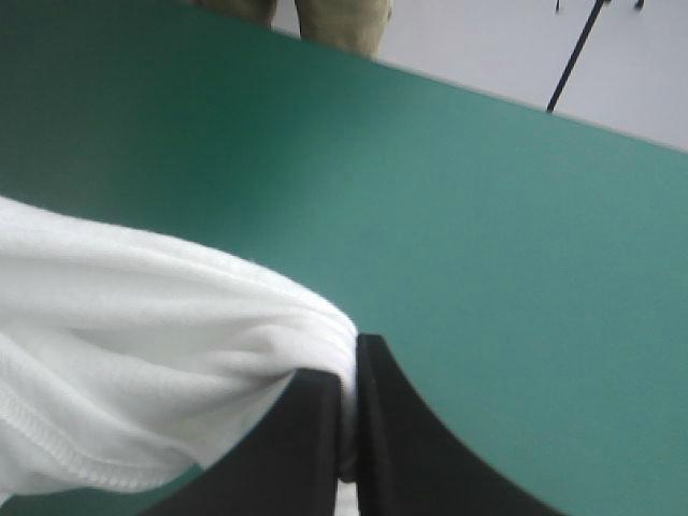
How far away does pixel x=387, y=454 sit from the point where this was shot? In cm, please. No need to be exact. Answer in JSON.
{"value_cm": 7}
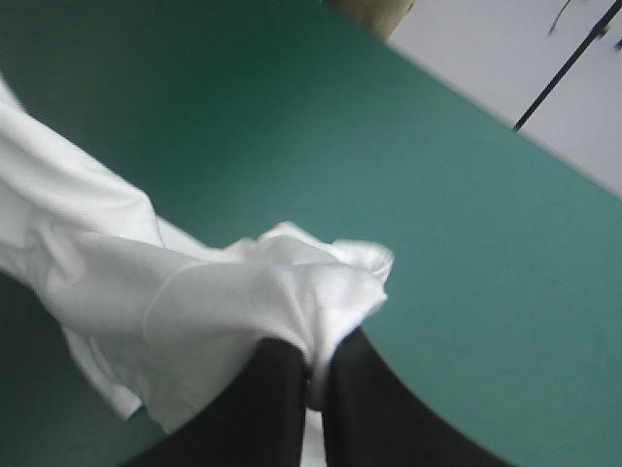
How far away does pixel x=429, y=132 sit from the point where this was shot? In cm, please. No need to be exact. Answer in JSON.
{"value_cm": 58}
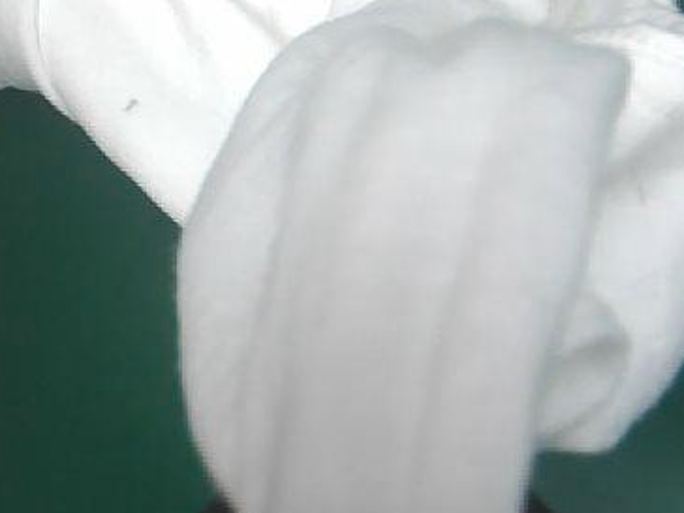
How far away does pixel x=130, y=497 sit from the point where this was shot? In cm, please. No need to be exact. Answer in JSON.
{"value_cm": 34}
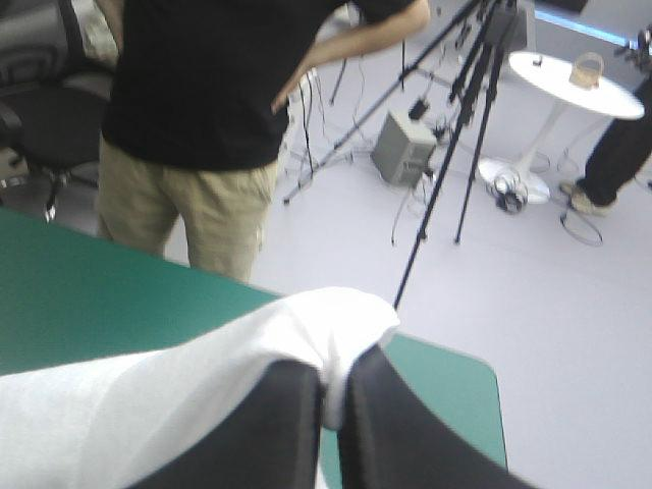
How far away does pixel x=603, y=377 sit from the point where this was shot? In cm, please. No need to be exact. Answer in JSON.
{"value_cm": 190}
